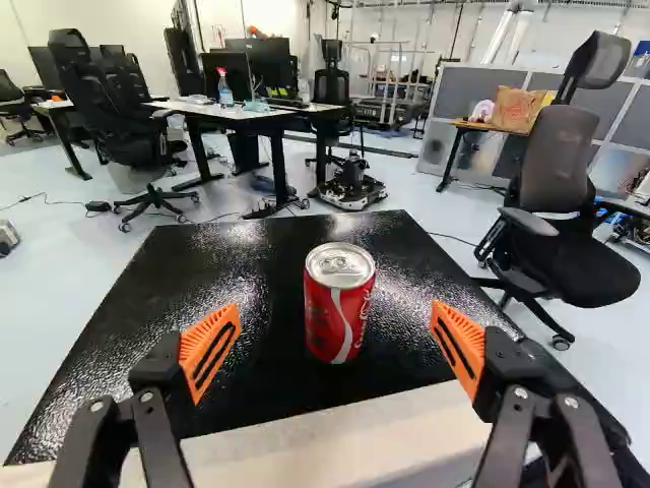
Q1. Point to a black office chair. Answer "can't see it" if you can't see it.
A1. [559, 158]

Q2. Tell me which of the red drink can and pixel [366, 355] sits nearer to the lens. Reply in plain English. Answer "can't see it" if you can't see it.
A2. Checking the red drink can against pixel [366, 355], the one with less depth is the red drink can.

